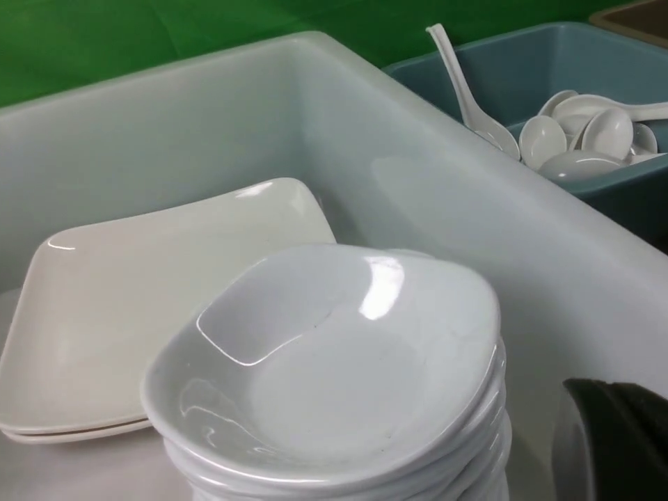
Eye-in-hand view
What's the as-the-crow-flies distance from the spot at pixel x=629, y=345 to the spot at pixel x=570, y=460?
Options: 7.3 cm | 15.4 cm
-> 15.4 cm
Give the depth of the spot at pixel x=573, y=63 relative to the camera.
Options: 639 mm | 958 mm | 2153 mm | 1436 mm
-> 639 mm
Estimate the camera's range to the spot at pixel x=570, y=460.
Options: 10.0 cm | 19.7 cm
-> 10.0 cm
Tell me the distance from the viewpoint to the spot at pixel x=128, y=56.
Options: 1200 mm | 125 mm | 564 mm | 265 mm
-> 564 mm
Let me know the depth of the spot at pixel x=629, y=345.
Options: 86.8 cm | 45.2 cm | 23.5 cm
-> 23.5 cm
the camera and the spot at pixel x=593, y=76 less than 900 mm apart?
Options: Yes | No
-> Yes
